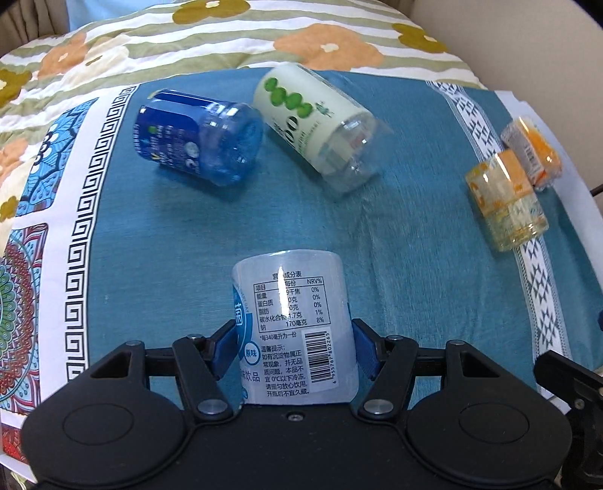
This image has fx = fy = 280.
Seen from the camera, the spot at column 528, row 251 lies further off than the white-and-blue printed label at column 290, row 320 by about 4.5 inches.
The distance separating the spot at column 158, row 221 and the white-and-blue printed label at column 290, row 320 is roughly 5.9 inches.
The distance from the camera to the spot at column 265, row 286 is 4.7 inches.
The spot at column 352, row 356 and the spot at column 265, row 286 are 2.0 inches apart.
